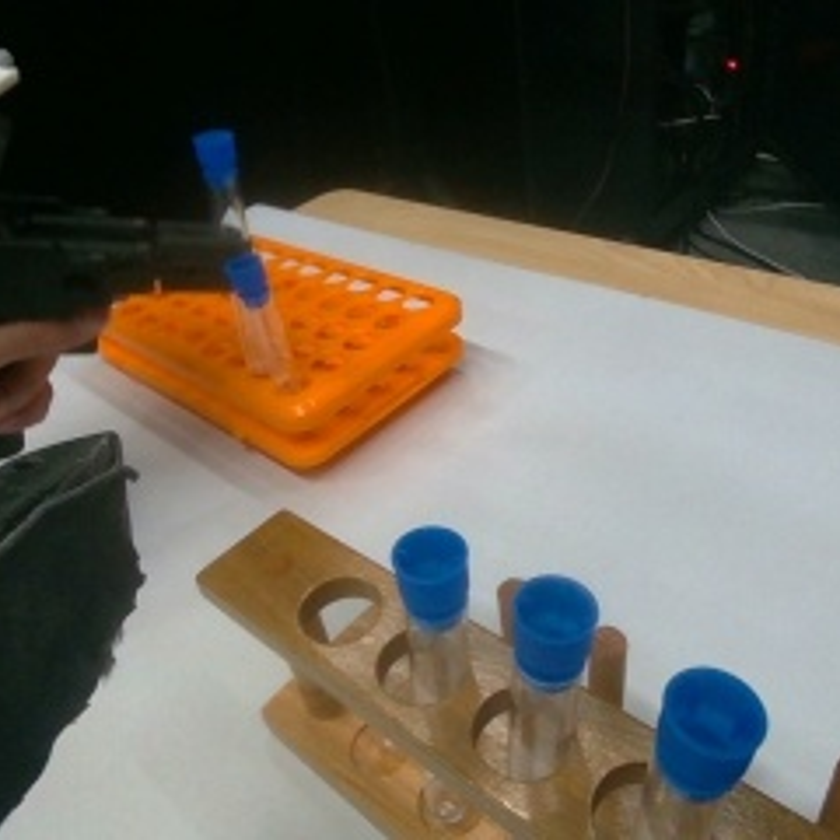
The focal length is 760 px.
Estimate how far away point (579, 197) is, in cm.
161.5
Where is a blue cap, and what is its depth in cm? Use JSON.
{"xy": [715, 719], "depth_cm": 12.8}
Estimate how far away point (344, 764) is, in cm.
24.2
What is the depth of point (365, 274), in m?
0.45
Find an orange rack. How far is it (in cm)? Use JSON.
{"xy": [369, 323], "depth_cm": 40.1}
